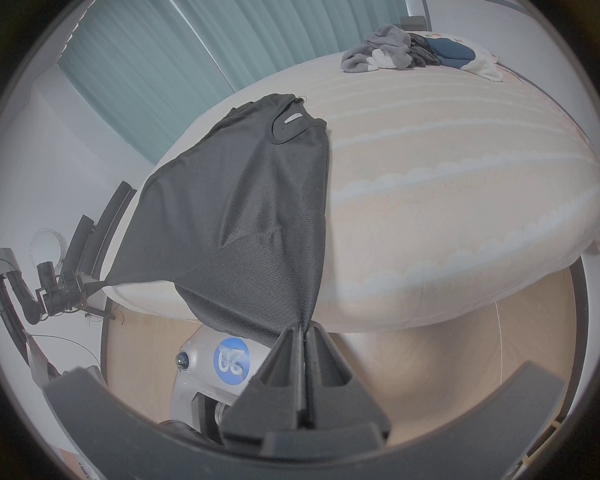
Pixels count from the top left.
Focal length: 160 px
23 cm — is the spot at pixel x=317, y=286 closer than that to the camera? yes
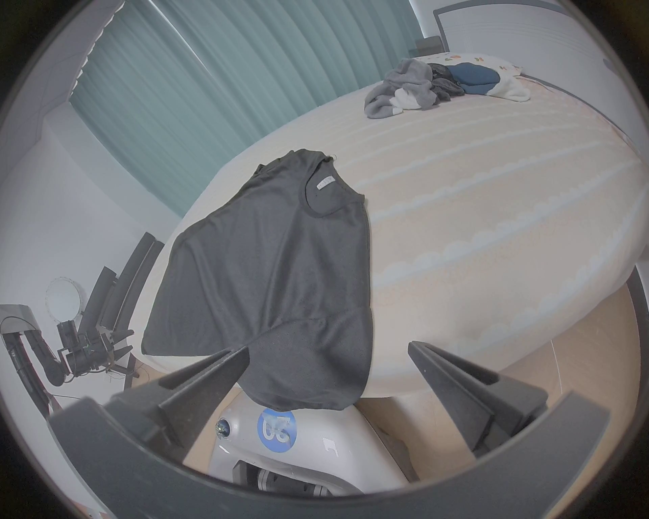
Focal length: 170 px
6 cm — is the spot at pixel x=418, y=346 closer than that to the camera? no
